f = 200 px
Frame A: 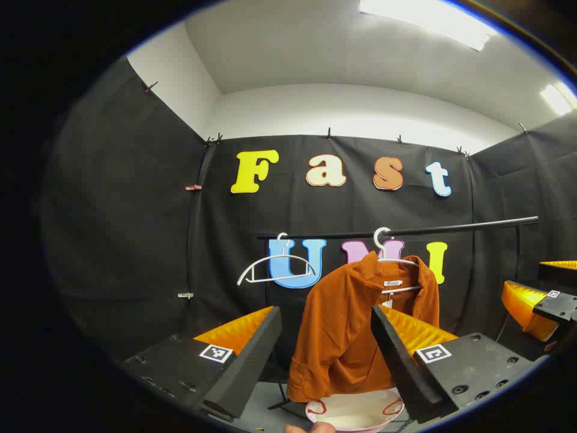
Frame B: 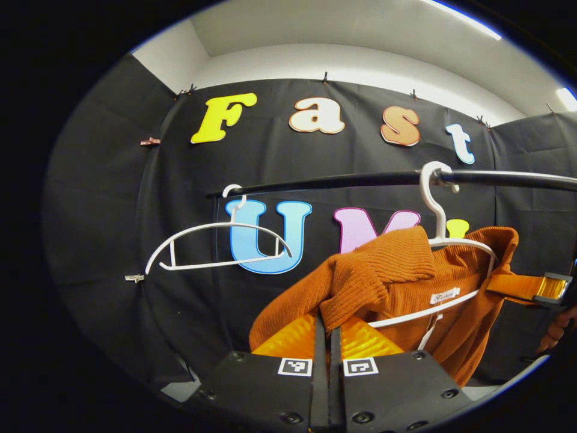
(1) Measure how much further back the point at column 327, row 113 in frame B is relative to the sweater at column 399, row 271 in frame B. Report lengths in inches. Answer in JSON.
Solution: {"answer_in": 24.5}
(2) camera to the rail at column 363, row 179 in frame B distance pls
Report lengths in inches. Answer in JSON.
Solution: {"answer_in": 8.4}
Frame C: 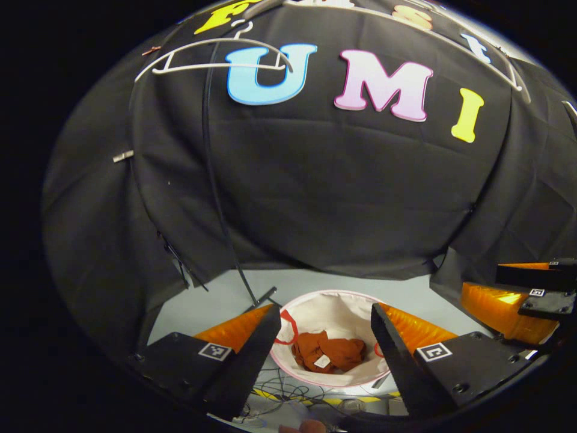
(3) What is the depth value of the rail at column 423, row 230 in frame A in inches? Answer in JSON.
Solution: {"answer_in": 15.2}
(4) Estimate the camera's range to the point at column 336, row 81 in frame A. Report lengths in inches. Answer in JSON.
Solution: {"answer_in": 65.6}
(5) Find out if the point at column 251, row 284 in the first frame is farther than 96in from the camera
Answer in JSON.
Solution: {"answer": false}
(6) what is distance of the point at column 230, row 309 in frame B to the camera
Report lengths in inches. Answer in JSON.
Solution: {"answer_in": 28.4}
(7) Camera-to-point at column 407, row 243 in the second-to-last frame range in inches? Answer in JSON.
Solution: {"answer_in": 5.4}
